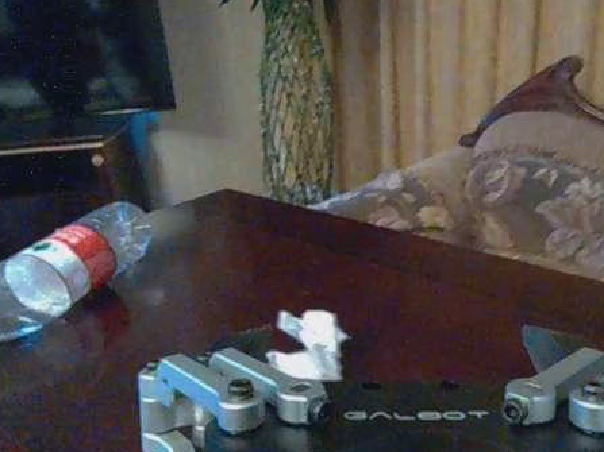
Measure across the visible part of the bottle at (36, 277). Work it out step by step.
Physical size: about 6.3 cm
Opposite edges: (21, 250), (58, 317)
Apparent size = sqrt((58 - 21)^2 + (317 - 250)^2) = 77 px
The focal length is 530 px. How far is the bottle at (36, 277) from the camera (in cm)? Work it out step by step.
Depth = focal length * physical size / apparent size = 530 * 6.3 / 77 = 43.4 cm
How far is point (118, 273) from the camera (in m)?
0.497
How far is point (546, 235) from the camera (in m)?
1.378
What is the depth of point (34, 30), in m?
2.010
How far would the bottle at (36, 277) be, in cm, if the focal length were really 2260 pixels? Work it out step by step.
Depth = focal length * physical size / apparent size = 2260 * 6.3 / 77 = 184.9 cm
